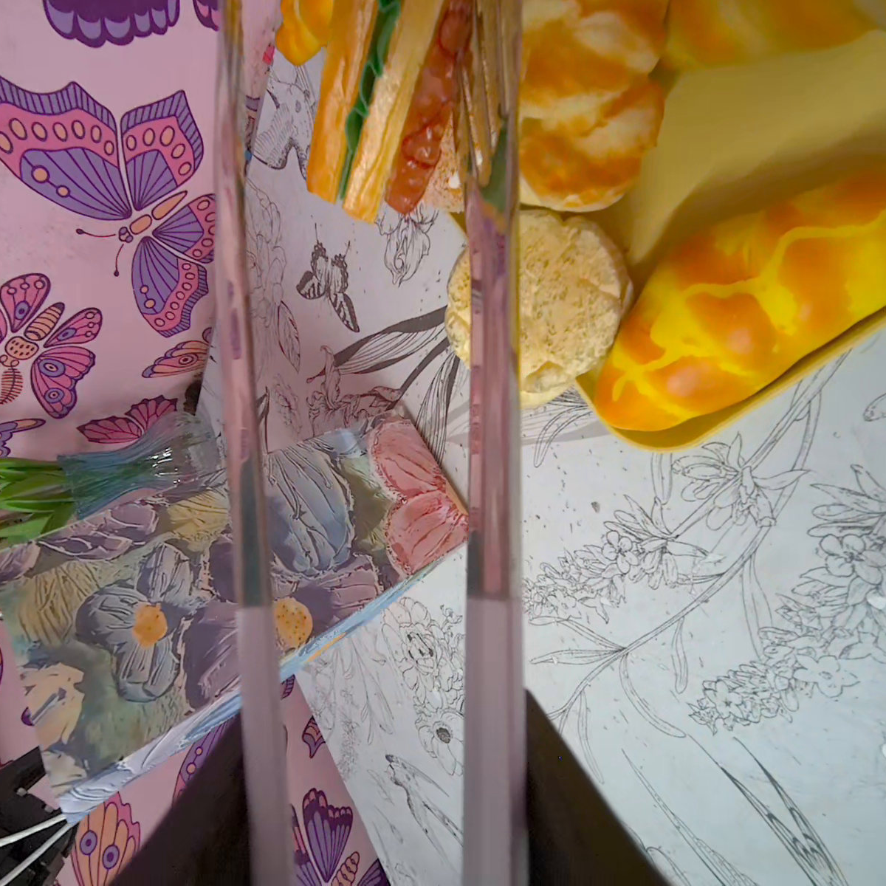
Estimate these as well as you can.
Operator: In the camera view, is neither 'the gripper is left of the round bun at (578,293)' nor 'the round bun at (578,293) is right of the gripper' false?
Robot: Yes.
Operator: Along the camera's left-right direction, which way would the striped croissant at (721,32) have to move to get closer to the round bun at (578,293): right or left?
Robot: Left.
